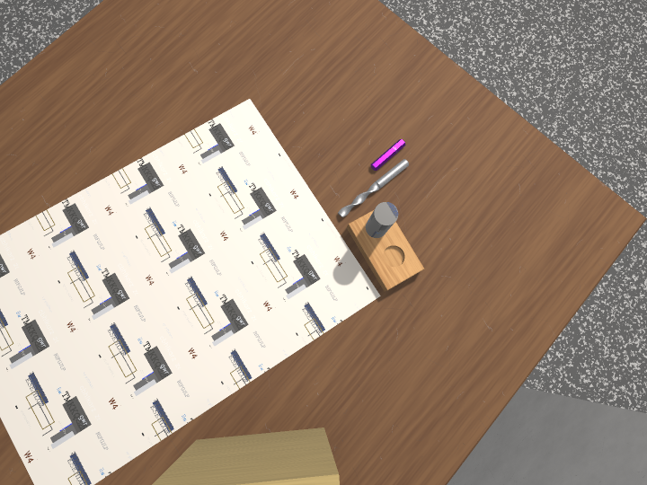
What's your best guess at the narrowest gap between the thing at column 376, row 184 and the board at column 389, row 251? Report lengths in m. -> 0.008 metres
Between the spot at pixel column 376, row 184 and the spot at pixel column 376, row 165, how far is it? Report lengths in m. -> 0.017 metres
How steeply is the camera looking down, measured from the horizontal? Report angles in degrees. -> 78 degrees
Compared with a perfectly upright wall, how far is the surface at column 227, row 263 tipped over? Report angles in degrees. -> 90 degrees
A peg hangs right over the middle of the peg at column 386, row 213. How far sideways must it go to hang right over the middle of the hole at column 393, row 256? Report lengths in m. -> 0.028 metres
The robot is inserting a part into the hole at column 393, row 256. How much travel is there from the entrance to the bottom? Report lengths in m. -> 0.004 metres
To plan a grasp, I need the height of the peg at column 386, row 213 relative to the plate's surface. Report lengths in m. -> 0.044 metres
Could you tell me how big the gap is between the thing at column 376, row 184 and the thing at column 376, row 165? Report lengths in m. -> 0.007 metres
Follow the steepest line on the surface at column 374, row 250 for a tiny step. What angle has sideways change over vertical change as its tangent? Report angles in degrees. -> 90 degrees
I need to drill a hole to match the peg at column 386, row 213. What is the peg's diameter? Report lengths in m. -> 0.018 metres
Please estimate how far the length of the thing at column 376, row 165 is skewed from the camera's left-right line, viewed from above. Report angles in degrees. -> 43 degrees
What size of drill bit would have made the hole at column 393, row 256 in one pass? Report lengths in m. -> 0.018 metres
